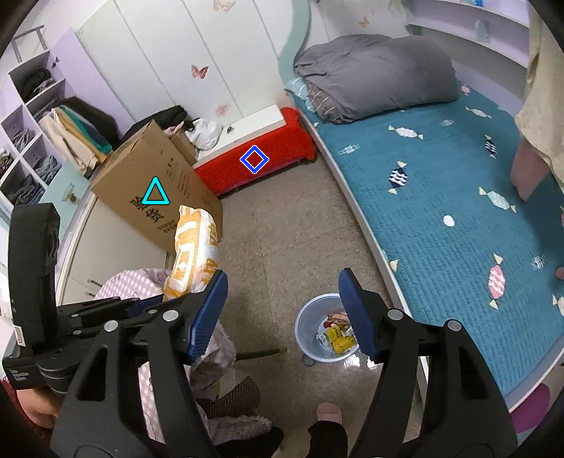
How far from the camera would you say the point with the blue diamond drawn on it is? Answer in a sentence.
The camera sees the point with the blue diamond drawn on it at a depth of 1407 mm.
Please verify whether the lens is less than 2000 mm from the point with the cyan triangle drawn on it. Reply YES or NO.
YES
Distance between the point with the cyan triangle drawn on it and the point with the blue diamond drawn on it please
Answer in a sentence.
Between the point with the cyan triangle drawn on it and the point with the blue diamond drawn on it, the distance is 674 mm.
